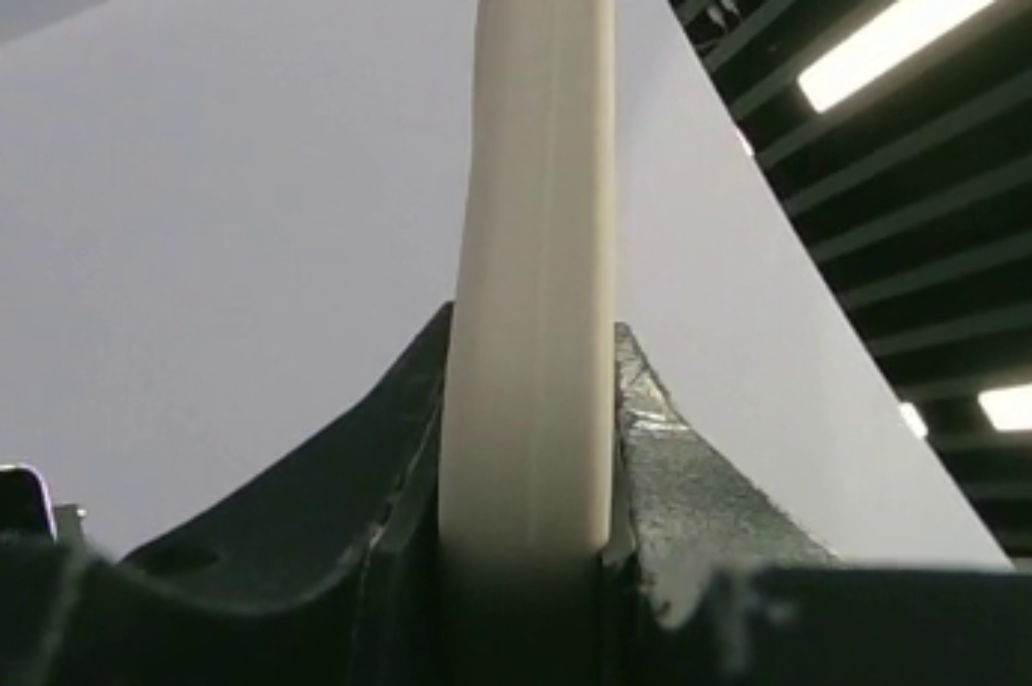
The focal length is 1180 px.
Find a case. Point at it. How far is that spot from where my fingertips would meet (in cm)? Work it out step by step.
Where the fingertips would meet: at (542, 336), depth ≈ 14.9 cm
Case: at (535, 192), depth ≈ 9.6 cm
Ahead = object depth - fingertip depth = 9.6 - 14.9 = -5.3 cm
Right of the fingertips ≈ 0.1 cm
Down from the fingertips ≈ -1.8 cm
Straight-line distance = √(ahead² + right² + down²) = √((-5.3)² + 0.1² + (-1.8)²) = 5.6 cm
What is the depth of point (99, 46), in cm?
82.4
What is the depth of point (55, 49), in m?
0.81
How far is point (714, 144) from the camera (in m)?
0.96
